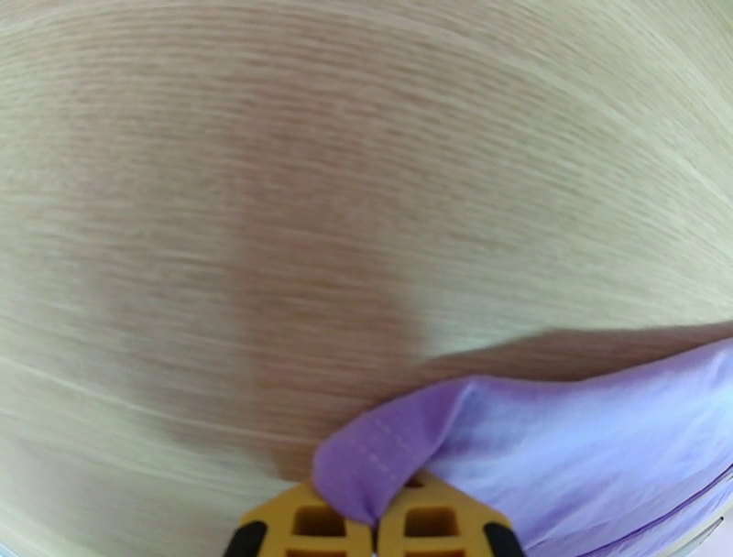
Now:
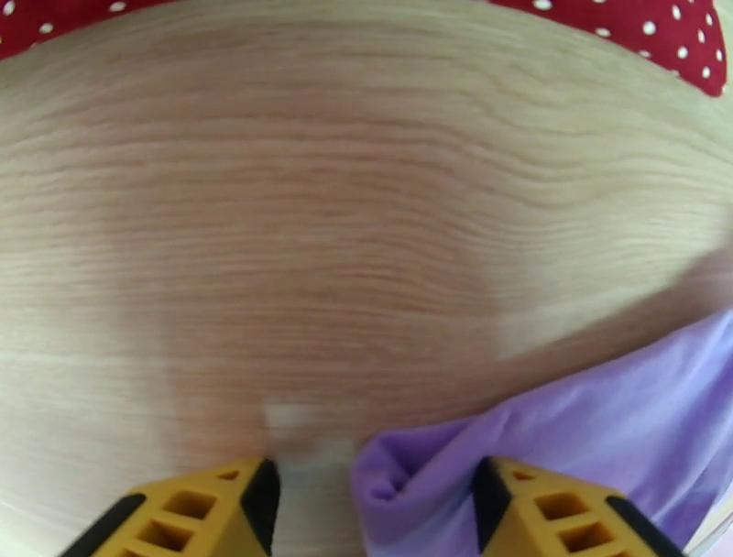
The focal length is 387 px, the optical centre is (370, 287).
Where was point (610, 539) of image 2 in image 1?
on the gripper
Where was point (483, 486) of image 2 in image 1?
on the gripper
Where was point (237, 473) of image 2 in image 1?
on the gripper
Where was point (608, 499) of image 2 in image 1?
on the gripper
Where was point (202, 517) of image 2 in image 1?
on the gripper
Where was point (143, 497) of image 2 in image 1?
on the gripper
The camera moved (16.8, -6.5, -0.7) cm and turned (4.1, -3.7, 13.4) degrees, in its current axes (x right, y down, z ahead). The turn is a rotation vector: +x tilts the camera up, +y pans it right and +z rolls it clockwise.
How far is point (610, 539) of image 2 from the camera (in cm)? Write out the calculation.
Match in image 1: it moves with the camera, so can't triangulate
Estimated depth ≈ 4.7 cm
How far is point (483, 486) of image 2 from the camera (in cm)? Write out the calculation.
Match in image 1: it moves with the camera, so can't triangulate
Estimated depth ≈ 8.3 cm
